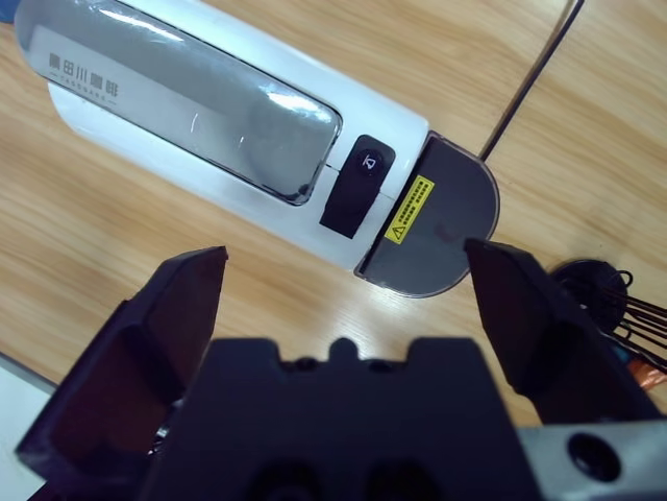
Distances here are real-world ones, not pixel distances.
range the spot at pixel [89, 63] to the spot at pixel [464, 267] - 23.6cm
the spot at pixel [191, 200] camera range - 37.9cm
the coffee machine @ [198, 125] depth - 15.0cm
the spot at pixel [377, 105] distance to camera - 15.7cm
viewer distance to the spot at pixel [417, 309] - 39.2cm
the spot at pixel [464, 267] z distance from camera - 21.0cm
